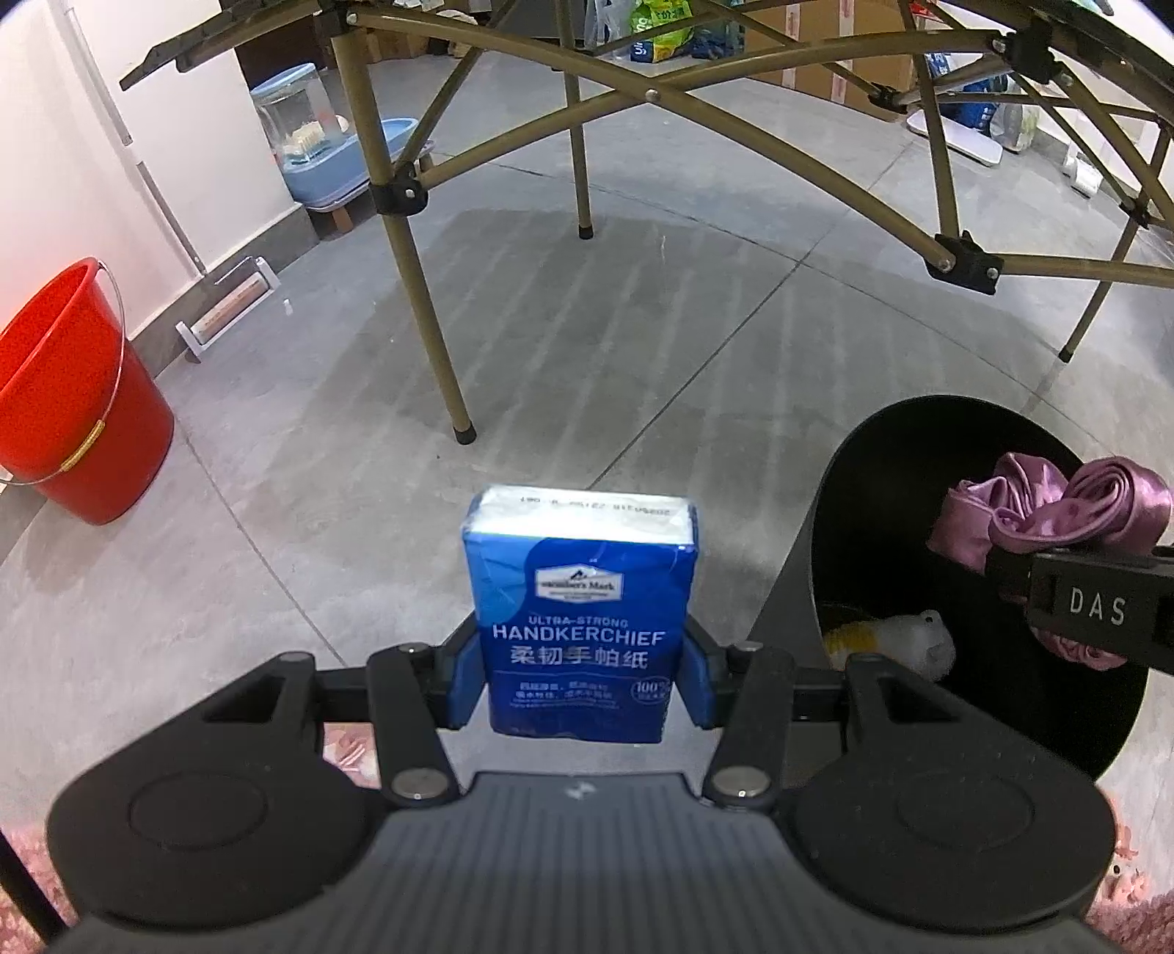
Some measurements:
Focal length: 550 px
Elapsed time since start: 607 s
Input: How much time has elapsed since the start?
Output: 607 seconds have elapsed since the start.
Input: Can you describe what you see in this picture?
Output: My gripper is holding a blue pack of handkerchief tissues above a grey tiled floor, with a black bin holding a shiny purple cloth item on the right, a red bucket on the left and a folding metal-legged frame behind.
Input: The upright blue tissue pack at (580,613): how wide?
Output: roughly 50 mm
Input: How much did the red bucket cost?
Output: Can't tell from the photo.
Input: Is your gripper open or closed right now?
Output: My gripper is closed on a small packet, with its fingers held apart by it.
